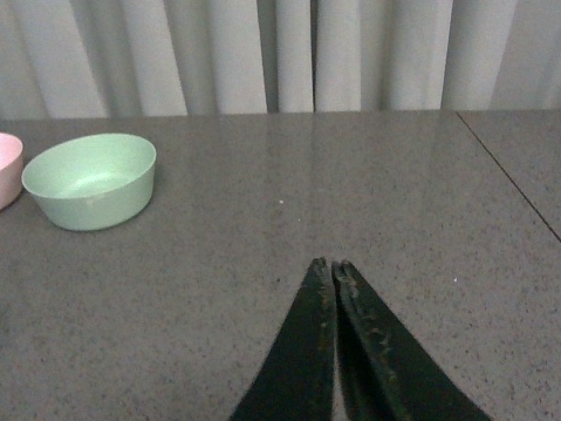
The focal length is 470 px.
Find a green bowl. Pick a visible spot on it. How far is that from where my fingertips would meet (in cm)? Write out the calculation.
Where the fingertips would meet: pixel (312, 269), depth ~ 10.0 cm
Green bowl: pixel (91, 182), depth ~ 47.9 cm
Forward = object depth - fingertip depth = 47.9 - 10.0 = 37.9 cm
Right of the fingertips ~ -19.7 cm
Down from the fingertips ~ -0.5 cm
Distance = sqrt(forward**2 + right**2 + down**2) = sqrt(37.9**2 + (-19.7)**2 + (-0.5)**2) = 42.7 cm
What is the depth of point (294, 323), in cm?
7.6
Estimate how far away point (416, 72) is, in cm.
60.6
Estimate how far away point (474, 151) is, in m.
0.528
